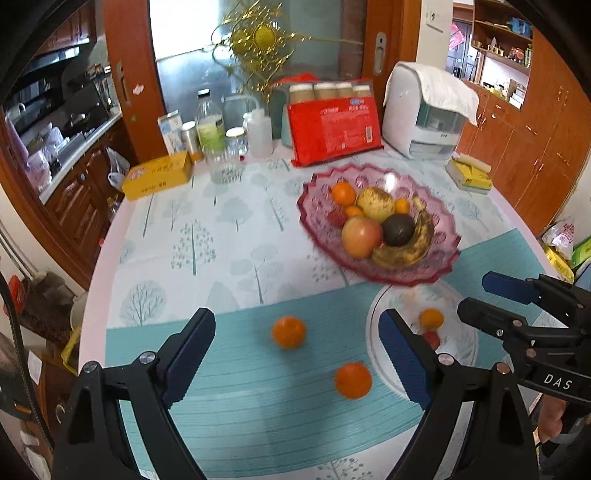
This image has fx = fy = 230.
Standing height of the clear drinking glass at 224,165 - 0.082 m
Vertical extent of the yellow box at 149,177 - 0.049 m
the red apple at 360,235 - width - 0.061 m
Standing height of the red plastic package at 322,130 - 0.149 m
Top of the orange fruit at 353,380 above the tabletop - 0.039 m
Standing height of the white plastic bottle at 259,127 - 0.119 m
